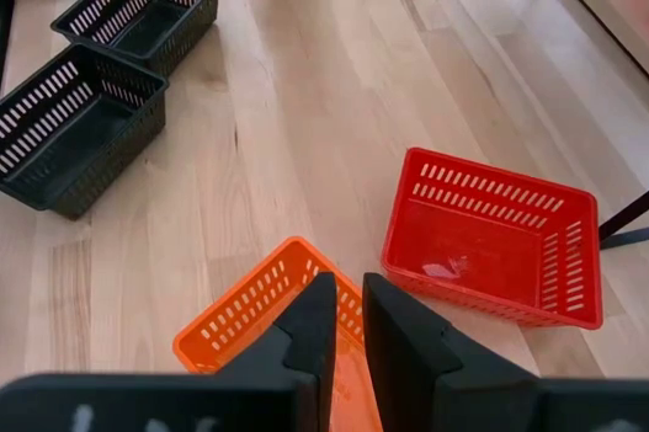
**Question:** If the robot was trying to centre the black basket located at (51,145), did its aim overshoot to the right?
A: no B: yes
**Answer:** B

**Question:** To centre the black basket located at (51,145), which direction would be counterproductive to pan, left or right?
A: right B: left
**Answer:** A

